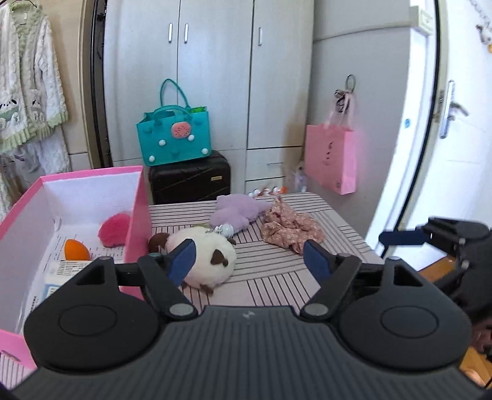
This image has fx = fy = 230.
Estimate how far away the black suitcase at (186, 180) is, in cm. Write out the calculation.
Actual size ≈ 35.3 cm
Endpoints: (150, 187), (230, 172)
Apparent size = √((230 - 150)² + (187 - 172)²) = 81 px
Depth = focal length × actual size / apparent size = 230 × 35.3 / 81 = 100.2 cm
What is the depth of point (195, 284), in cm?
26.4
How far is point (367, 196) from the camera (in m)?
0.833
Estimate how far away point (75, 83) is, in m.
0.838
